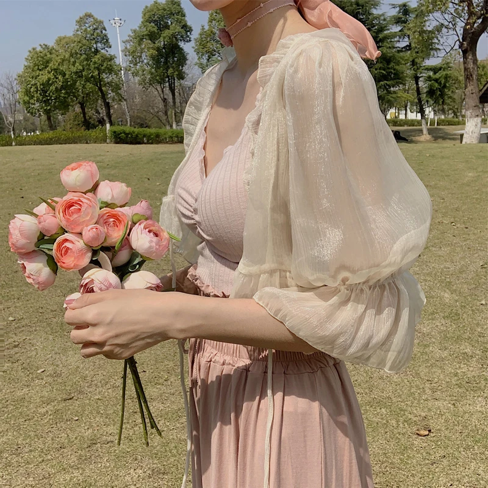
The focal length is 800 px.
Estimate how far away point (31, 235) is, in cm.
89.4
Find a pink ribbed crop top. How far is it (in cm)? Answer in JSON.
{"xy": [215, 211], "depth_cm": 89.7}
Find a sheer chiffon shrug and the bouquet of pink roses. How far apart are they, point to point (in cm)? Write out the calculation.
Sheer chiffon shrug: at (324, 204), depth ≈ 80.4 cm
Bouquet of pink roses: at (91, 246), depth ≈ 86.8 cm
Difference across the image ≈ 25.0 cm
Depth difference = 86.8 - 80.4 = 6.4 cm
Distance = √(difference across the image² + depth difference²) = √(25.0² + 6.4²) = 25.8 cm
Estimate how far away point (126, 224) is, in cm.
88.5
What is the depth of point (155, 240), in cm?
88.0
